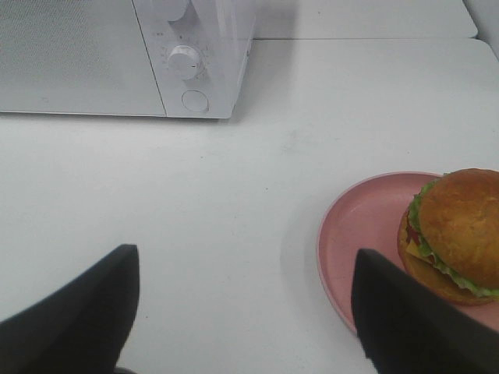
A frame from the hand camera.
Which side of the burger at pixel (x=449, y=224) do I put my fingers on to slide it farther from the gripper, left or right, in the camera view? left
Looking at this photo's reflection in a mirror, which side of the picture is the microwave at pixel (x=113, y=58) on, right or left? right
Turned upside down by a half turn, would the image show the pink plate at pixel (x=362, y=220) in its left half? yes
